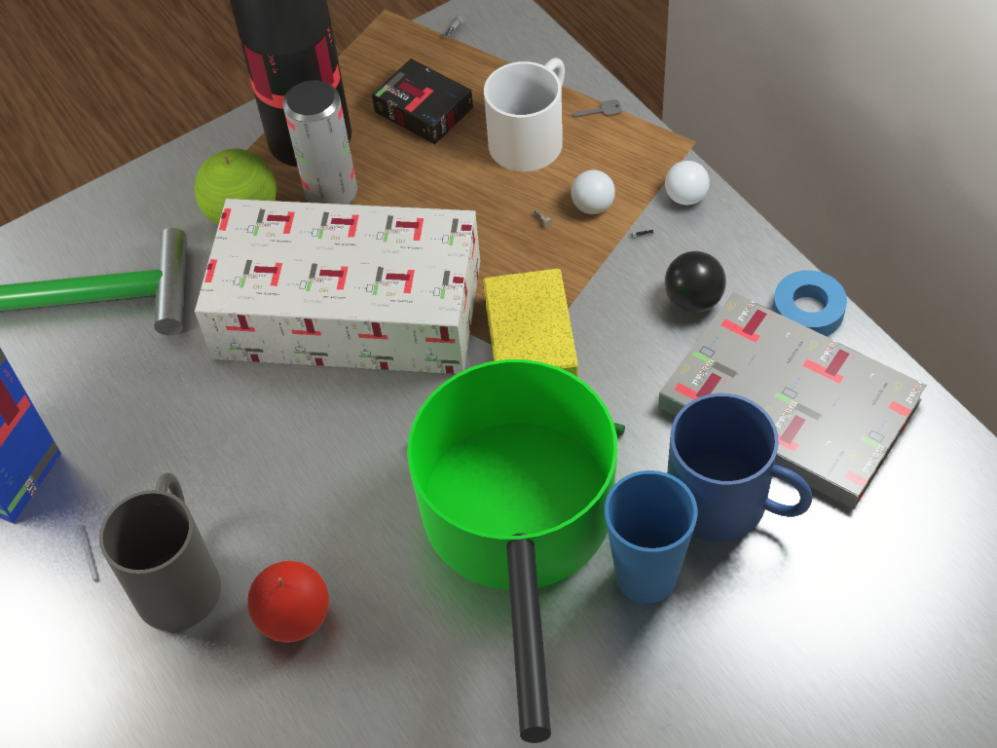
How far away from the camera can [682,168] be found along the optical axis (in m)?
1.412

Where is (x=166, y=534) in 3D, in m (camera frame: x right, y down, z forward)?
(-0.276, 0.133, 1.220)

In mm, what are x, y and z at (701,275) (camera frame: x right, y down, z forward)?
(183, -89, 1324)

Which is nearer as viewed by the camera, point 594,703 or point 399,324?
point 594,703

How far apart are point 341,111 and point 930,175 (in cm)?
65.4

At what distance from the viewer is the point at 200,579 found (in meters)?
1.178

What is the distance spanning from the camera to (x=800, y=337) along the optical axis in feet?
4.319

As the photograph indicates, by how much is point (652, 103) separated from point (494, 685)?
1.423 metres

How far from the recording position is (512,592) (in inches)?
43.59

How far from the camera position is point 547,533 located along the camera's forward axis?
3.736ft

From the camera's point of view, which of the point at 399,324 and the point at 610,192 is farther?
the point at 610,192

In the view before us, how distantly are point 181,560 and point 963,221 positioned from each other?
3.032ft

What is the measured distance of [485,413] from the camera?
1285 millimetres

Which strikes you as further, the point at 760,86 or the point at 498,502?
the point at 760,86

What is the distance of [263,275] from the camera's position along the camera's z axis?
132.2 cm

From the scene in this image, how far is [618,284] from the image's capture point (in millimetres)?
1390

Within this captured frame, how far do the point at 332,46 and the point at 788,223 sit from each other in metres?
0.738

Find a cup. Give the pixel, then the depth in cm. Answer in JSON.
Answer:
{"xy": [649, 524], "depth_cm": 119.7}
